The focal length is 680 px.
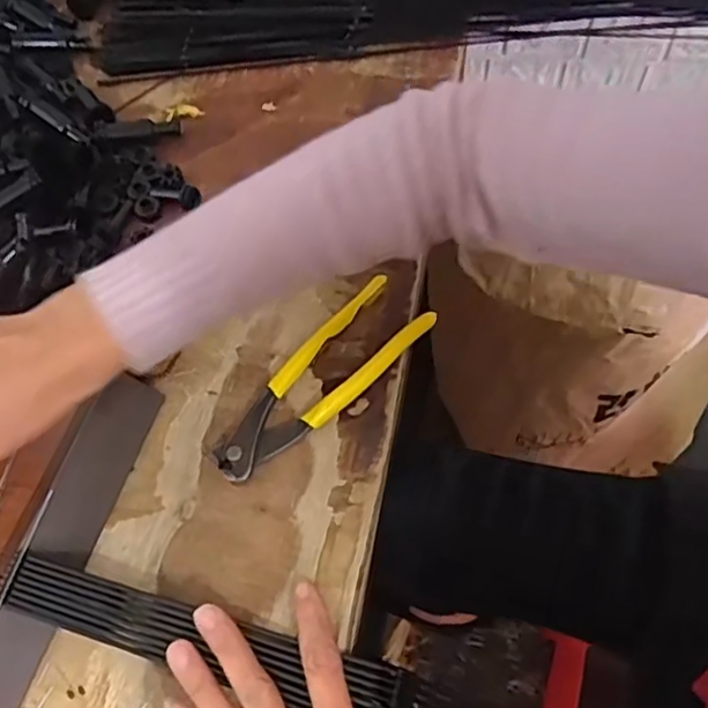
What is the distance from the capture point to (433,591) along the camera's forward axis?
491mm

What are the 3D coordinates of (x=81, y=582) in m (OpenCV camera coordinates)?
(-0.150, 0.126, 0.364)

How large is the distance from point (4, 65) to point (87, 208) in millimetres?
173

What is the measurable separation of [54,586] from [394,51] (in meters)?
0.471

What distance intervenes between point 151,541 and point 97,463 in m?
0.059

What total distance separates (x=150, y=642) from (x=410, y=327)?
0.237 m

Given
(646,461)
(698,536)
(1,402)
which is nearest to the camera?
(1,402)

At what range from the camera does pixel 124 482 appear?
413 millimetres

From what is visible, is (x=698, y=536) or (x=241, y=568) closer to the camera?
(x=241, y=568)

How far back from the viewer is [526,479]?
0.491 meters

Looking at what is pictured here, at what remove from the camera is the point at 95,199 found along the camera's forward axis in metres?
0.509

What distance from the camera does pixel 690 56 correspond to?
682 millimetres

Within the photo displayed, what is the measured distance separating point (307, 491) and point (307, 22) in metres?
0.391

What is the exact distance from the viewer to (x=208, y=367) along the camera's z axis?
0.448 meters

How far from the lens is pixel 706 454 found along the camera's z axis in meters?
1.144

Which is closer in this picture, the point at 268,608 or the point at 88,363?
the point at 88,363

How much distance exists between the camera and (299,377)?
0.439 metres

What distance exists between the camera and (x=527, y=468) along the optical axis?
1.649 feet

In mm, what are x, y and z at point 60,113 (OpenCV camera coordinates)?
(-232, -189, 535)

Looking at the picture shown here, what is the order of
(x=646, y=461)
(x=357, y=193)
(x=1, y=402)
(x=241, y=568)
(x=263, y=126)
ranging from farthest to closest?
1. (x=646, y=461)
2. (x=263, y=126)
3. (x=241, y=568)
4. (x=357, y=193)
5. (x=1, y=402)

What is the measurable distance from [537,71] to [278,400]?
1.579ft

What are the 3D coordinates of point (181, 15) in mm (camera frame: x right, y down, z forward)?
(-148, -290, 590)

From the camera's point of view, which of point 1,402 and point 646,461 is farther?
point 646,461
